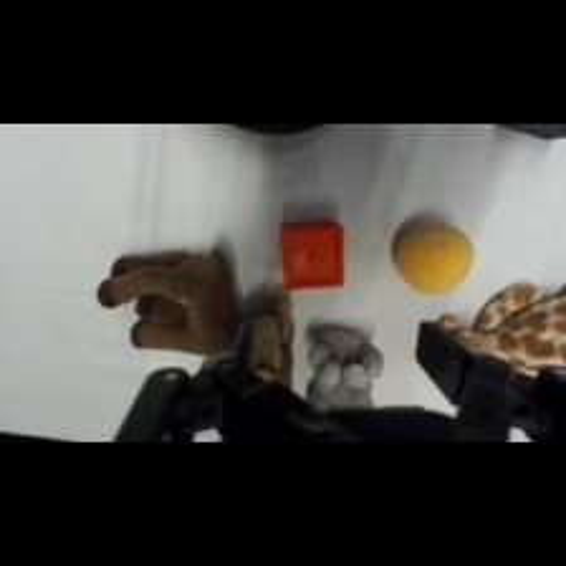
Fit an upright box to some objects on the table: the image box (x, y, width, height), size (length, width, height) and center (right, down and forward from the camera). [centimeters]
- orange ball: [394, 225, 81, 68]; [6.3, 5.9, 5.8]; [14.3, -2.8, 30.4] cm
- gray plush toy: [306, 328, 78, 84]; [7.9, 7.4, 7.0]; [6.4, 9.4, 33.8] cm

